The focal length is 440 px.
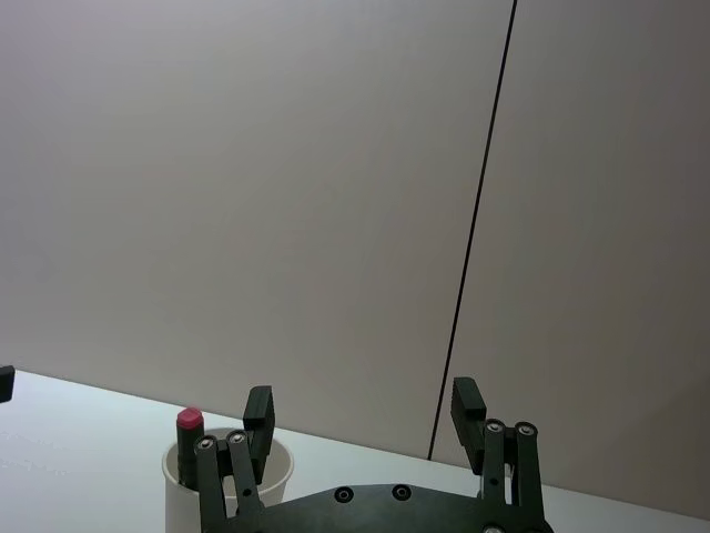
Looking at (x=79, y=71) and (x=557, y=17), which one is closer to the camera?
(x=557, y=17)

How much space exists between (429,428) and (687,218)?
378mm

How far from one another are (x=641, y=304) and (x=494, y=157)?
9.32 inches

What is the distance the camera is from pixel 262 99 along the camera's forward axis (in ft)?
1.715

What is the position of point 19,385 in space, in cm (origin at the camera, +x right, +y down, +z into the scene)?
(-43.2, 15.5, 56.2)

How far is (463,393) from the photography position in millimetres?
156

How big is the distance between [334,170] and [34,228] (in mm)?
416

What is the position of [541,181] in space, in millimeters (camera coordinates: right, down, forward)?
(214, -96, 491)

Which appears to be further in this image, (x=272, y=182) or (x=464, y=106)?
(x=272, y=182)

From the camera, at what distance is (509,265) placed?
0.509 meters

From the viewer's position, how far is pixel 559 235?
0.496 metres

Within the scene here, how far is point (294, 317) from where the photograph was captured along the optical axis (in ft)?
1.817

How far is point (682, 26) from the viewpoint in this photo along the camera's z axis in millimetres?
448

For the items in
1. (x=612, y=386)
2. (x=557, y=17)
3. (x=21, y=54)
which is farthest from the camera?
(x=21, y=54)

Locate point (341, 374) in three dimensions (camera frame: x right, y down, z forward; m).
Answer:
(-0.014, 0.137, 0.556)

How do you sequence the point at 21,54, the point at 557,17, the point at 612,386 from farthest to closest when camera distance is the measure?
the point at 21,54
the point at 612,386
the point at 557,17

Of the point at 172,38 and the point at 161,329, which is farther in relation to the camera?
the point at 161,329

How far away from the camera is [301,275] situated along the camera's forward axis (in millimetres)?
546

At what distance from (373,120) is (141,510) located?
45.9cm

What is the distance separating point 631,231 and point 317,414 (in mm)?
433

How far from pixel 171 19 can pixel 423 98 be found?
0.319 m

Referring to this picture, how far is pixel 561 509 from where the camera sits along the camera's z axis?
48.3 centimetres

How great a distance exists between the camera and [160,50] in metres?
0.531
